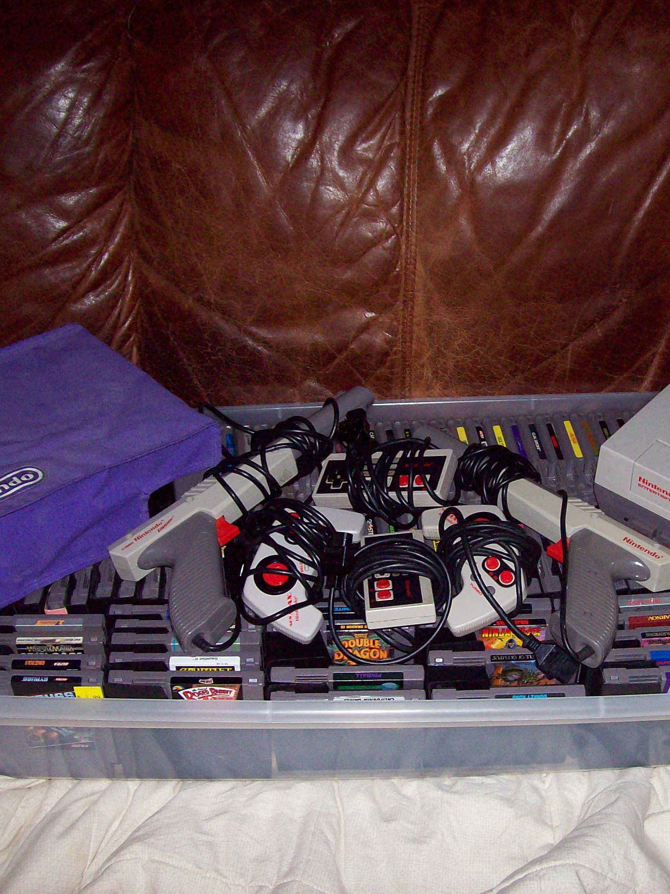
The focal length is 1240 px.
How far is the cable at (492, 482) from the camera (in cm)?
110.0
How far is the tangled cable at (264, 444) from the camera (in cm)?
109.0
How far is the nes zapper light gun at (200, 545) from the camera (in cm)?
105.0
